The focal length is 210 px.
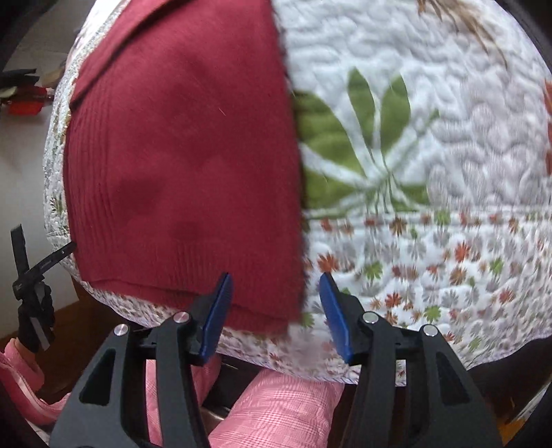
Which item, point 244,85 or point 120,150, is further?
point 120,150

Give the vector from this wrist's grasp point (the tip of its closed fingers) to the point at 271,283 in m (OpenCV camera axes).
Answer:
(-0.006, 0.011, 0.049)

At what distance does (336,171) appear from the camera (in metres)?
0.155

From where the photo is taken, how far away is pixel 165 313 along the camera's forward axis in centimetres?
24.5

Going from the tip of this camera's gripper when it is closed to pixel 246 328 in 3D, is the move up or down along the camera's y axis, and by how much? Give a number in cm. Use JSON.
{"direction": "down", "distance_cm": 6.6}

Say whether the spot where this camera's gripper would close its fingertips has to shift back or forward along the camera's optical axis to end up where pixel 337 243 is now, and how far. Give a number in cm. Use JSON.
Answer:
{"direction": "forward", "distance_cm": 4.0}

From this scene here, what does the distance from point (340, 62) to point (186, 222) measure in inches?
7.82

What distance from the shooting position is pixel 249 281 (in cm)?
18.2

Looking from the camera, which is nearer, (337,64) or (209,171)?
(337,64)

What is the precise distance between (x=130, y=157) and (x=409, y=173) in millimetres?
277

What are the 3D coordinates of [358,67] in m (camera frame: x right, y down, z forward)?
(0.063, -0.124, 0.121)

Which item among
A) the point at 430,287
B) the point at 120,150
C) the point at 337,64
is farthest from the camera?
the point at 120,150

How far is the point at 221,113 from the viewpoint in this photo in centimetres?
15.8

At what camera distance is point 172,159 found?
18.0cm

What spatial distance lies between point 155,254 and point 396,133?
0.258 m

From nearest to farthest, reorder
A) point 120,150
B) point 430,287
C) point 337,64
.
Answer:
point 337,64 < point 430,287 < point 120,150

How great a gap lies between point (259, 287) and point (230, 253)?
0.130 ft

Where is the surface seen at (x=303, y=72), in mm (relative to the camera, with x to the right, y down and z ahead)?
(21, -126, 137)

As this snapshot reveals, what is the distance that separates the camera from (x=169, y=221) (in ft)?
0.647

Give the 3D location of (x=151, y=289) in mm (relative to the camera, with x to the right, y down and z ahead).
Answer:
(-157, 77, 225)

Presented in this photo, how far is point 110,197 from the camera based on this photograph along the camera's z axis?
0.211 meters

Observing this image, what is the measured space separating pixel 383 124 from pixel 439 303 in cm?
16.8

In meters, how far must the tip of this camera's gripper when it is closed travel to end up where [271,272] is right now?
0.049

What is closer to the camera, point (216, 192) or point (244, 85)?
point (244, 85)

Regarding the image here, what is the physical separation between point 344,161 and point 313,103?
53 millimetres

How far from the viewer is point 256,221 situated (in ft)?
0.577

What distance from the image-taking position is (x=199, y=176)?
180 mm
